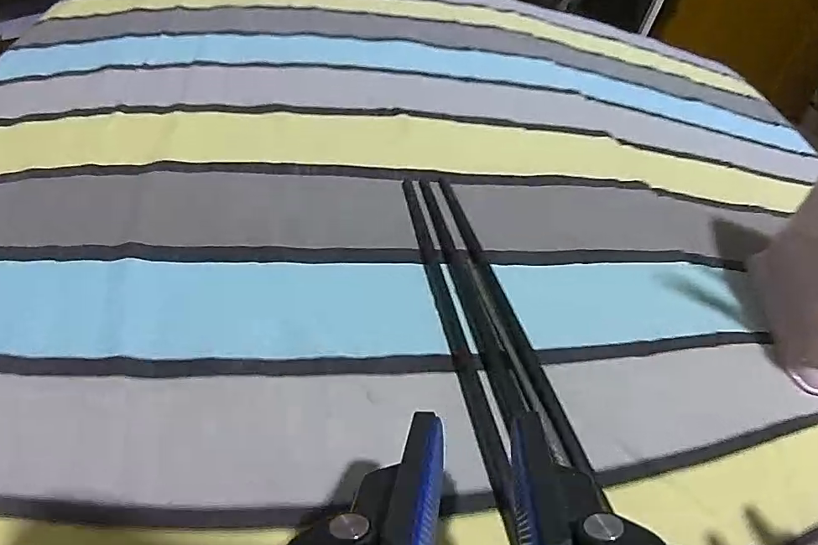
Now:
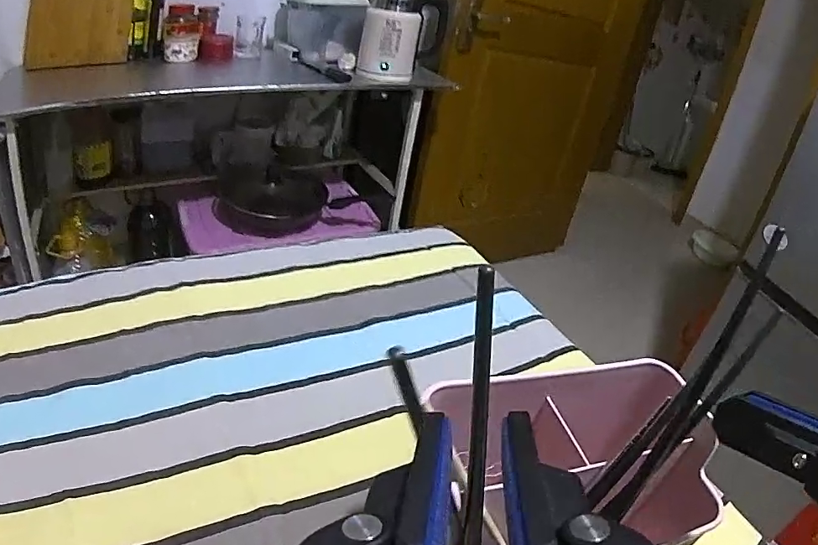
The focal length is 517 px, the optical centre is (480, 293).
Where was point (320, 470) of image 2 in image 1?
[680, 177]
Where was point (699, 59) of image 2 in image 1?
out of view
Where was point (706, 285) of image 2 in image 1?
out of view
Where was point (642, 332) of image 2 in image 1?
hidden
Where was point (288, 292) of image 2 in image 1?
[614, 52]
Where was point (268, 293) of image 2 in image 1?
[597, 46]
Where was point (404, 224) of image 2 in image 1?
hidden
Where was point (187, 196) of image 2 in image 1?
hidden
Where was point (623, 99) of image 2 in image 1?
out of view
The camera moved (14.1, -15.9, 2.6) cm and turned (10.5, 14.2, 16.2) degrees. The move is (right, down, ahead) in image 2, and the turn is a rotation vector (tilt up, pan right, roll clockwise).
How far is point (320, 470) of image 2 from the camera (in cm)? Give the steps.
Match in image 1: (680, 177)
Lens distortion: too large to triangulate
Estimated depth ≈ 32.5 cm
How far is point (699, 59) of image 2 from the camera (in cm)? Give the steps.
Match in image 1: out of view, so can't triangulate
Estimated depth ≈ 347.7 cm
